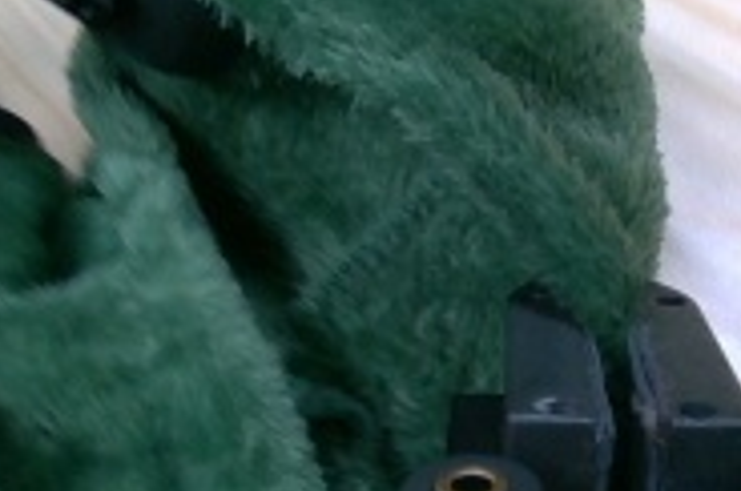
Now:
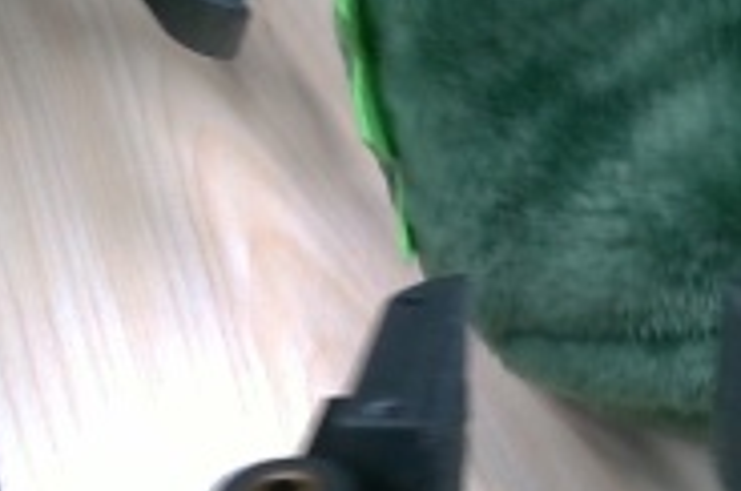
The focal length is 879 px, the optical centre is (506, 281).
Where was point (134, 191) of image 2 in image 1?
out of view
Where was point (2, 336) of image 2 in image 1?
out of view
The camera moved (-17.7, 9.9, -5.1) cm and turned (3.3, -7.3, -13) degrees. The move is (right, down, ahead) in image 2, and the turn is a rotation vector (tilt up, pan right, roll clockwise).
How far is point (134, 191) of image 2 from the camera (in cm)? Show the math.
In image 1: out of view, so can't triangulate
Depth ≈ 22.1 cm
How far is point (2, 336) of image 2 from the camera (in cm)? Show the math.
In image 1: out of view, so can't triangulate
Depth ≈ 20.0 cm
